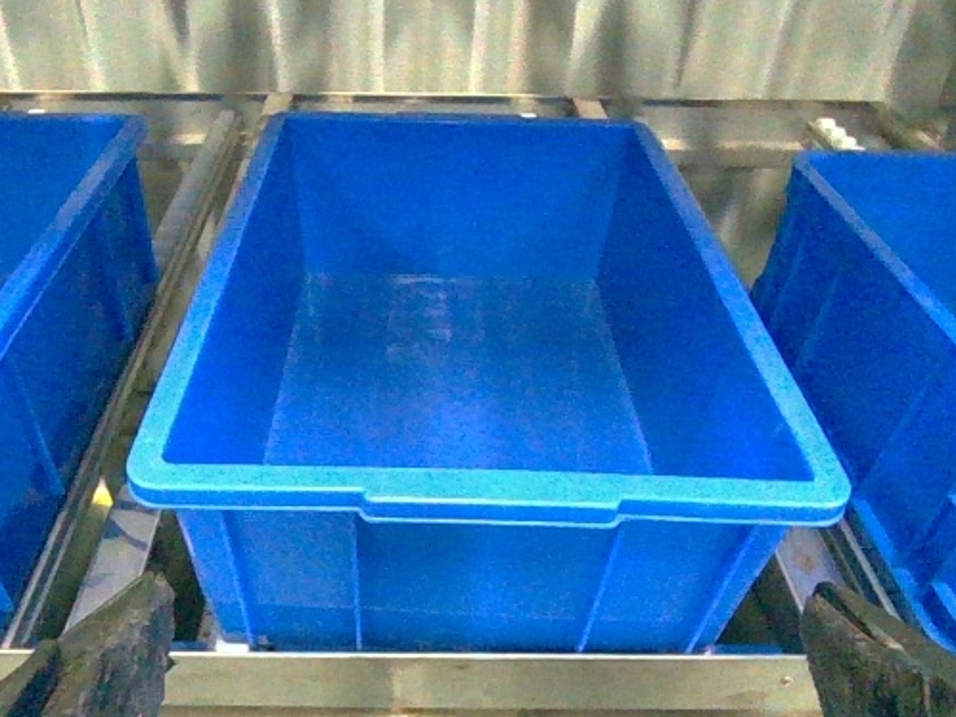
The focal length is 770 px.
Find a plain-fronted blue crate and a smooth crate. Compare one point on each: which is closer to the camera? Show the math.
Plain-fronted blue crate: pixel (479, 403), depth ≈ 68.2 cm
Smooth crate: pixel (889, 292), depth ≈ 54.8 cm
Comparison: 54.8 < 68.2
Closer: smooth crate
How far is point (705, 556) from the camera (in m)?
0.419
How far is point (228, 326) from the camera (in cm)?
53.2
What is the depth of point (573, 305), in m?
0.808
